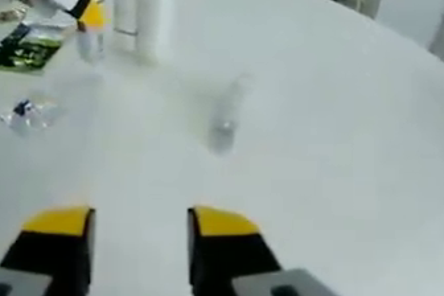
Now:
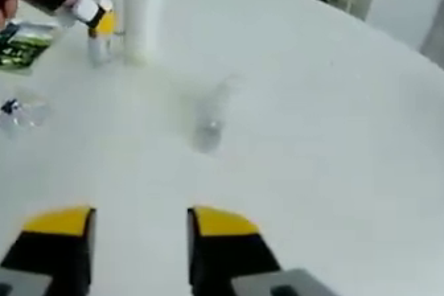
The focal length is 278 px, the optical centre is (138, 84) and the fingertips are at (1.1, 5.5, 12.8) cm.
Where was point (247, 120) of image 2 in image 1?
[257, 120]
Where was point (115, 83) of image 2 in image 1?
[128, 84]
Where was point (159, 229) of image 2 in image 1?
[161, 229]
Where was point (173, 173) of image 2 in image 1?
[181, 174]
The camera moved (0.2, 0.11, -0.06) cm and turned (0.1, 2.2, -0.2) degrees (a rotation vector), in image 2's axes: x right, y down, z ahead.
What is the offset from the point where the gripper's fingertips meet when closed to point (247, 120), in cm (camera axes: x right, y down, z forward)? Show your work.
Same point in image 1: (257, 120)
Lens distortion: too large to triangulate
Estimated depth ≈ 31.8 cm
Right of the camera ≈ 13.2 cm
Down from the camera ≈ 4.4 cm
Offset = (right, down, depth) - fingertips = (13.2, 4.4, 31.8) - (1.1, 5.5, 12.8) = (12.1, -1.1, 19.0) cm
If I closed now, would that point be between the fingertips? no
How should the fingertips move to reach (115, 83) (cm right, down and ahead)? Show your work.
Same point in image 1: (128, 84)
Lens distortion: small
With the camera's turn undone = (128, 84) rotated by (-0.1, -2.2, 0.2) degrees = (117, 84)
Shift in x = 117 - 115 = 2 px, too small to triangulate
Estimated depth ≈ 35.7 cm
Right of the camera = (x - centre x) · depth / focal length = (115 - 138) · 35.7 / 278 = -3.0 cm
Down from the camera = (y - centre y) · depth / focal length = (83 - 84) · 35.7 / 278 = -0.1 cm
Offset = (right, down, depth) - fingertips = (-3.0, -0.1, 35.7) - (1.1, 5.5, 12.8) = (-4.1, -5.6, 22.9) cm
If I closed now, would that point be between the fingertips? no
